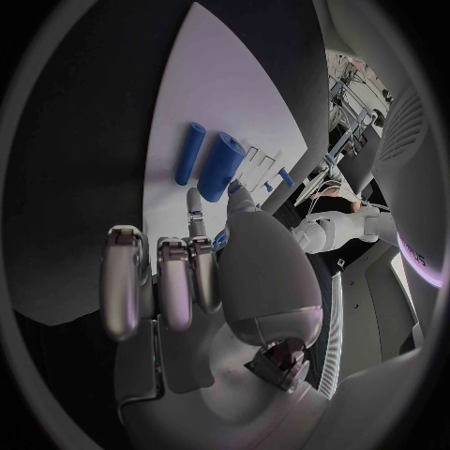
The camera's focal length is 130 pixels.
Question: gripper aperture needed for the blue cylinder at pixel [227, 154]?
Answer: ~30 millimetres

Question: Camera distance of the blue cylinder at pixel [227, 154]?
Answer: ~115 millimetres

